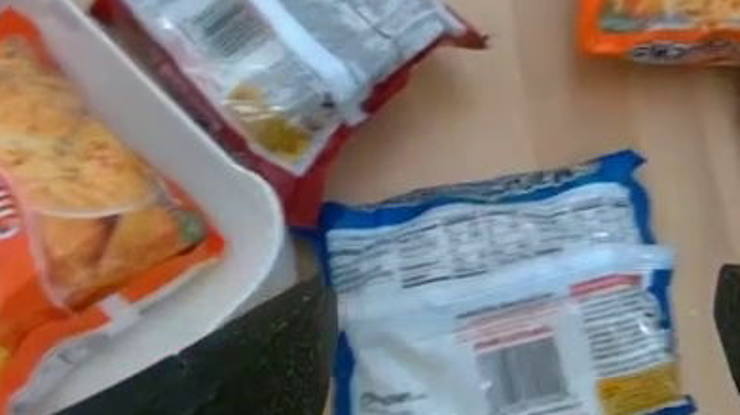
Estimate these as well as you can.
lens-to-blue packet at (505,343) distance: 22.2 centimeters
